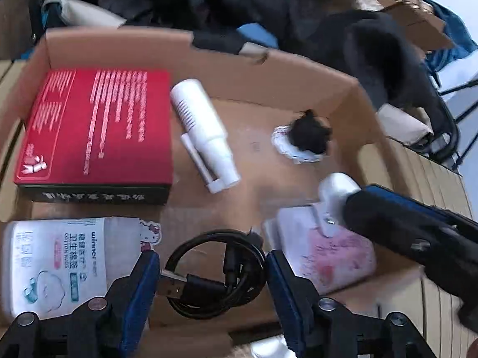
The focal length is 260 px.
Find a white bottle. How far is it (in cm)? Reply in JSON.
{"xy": [203, 134], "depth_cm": 19.0}
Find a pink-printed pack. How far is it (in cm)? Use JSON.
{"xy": [329, 254], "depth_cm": 18.4}
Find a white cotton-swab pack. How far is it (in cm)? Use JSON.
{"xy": [56, 262], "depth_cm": 10.7}
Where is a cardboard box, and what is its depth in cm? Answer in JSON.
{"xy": [350, 92], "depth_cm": 24.1}
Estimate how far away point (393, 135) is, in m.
0.38
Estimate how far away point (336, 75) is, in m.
0.23
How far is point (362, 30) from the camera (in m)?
0.25
